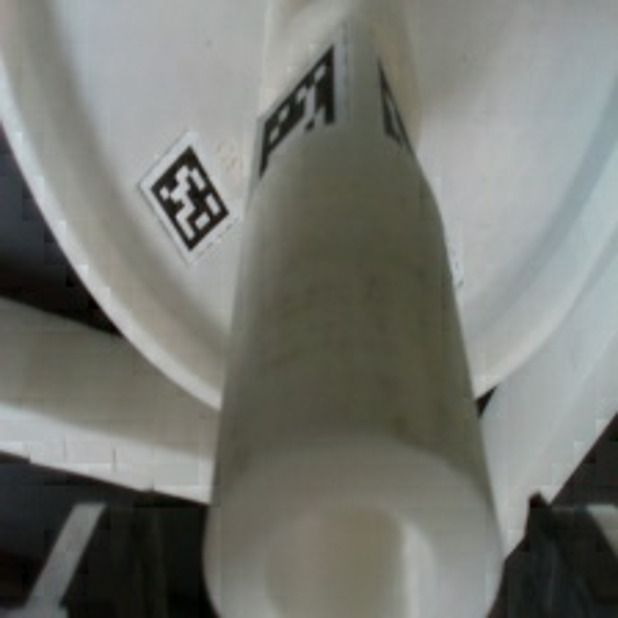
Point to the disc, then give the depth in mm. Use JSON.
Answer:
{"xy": [125, 125], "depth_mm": 145}

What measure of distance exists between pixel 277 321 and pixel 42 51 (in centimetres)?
11.5

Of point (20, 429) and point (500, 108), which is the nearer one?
point (500, 108)

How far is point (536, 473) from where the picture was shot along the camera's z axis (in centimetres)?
18.4

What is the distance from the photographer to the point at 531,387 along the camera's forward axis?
0.18m

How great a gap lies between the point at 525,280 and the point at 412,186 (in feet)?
0.36

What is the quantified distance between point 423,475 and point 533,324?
134 mm

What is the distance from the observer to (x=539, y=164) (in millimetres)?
148

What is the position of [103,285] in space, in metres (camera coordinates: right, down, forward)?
(-0.076, -0.004, 0.158)

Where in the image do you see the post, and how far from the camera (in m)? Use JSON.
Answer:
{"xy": [346, 387], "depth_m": 0.052}

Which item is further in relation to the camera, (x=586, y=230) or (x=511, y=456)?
(x=511, y=456)

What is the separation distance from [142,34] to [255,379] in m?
0.10

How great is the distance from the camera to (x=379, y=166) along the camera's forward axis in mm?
73

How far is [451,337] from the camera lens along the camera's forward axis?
6.5cm

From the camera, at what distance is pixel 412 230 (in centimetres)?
6.9

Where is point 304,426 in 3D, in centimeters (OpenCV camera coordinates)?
(-0.1, 0.8, 5.1)

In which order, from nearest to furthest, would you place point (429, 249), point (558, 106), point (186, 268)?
point (429, 249)
point (558, 106)
point (186, 268)

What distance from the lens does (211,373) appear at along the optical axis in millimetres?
184

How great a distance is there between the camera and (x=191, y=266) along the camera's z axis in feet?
0.56
